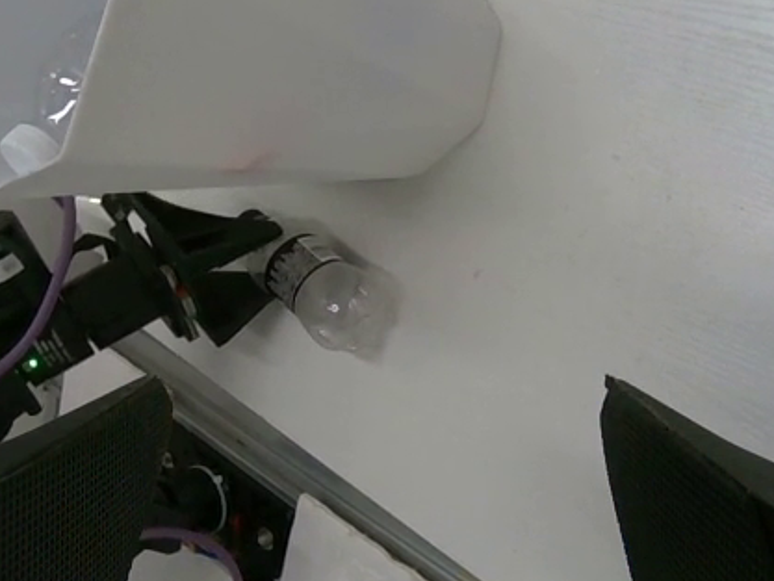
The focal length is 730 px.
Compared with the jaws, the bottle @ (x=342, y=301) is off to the left.
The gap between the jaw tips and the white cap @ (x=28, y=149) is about 26.4 cm.
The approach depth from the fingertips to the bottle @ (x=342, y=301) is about 26.5 cm.
